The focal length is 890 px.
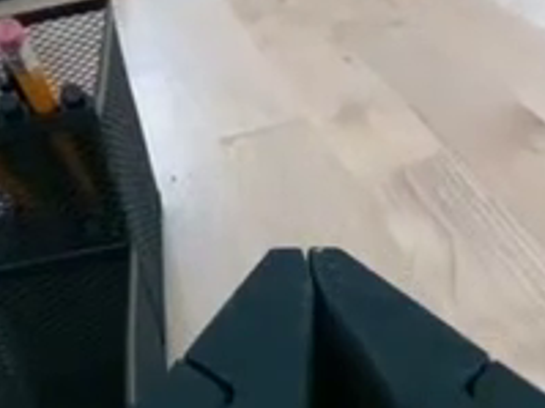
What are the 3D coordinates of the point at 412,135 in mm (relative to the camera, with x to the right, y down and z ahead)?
(64, -33, 417)

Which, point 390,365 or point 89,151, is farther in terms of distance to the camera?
point 89,151

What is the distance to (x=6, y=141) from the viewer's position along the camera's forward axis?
285mm

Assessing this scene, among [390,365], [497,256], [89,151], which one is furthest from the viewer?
[497,256]

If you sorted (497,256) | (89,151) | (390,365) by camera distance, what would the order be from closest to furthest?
(390,365) < (89,151) < (497,256)

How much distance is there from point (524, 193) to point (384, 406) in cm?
31.5

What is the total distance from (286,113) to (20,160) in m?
0.189

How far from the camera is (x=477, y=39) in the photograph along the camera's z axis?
1.606 feet

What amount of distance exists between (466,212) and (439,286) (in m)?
0.046

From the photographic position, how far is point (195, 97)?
1.585 ft

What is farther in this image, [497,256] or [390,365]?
[497,256]

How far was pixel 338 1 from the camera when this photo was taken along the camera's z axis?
0.563 metres

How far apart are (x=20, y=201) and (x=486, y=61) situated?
10.68 inches

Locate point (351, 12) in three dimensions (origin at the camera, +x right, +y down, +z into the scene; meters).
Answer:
(0.048, -0.119, 0.543)

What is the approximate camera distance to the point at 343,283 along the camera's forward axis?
0.094m

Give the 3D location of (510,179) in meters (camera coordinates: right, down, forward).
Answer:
(0.099, -0.011, 0.380)

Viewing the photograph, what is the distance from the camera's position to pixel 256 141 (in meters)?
0.435

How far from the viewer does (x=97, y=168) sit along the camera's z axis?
0.294 metres

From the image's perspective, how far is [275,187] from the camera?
39.9 centimetres

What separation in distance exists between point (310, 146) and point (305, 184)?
3.2cm

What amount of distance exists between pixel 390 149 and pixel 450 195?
0.047 meters

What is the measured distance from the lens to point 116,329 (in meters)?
0.276
